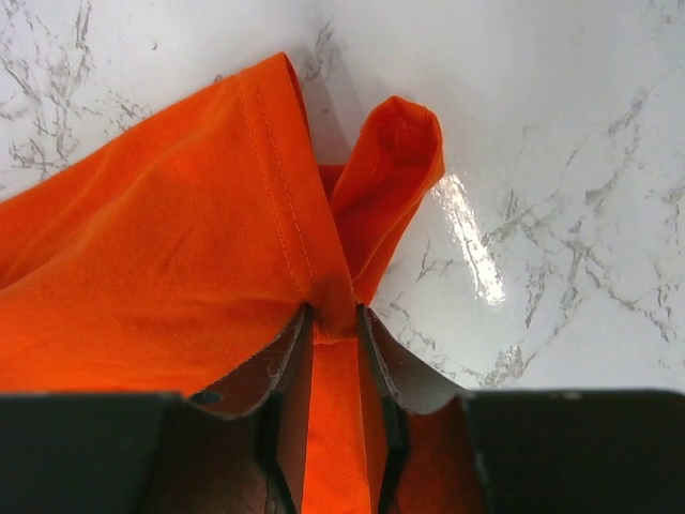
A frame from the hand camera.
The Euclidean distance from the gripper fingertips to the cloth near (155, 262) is 7.2 cm.
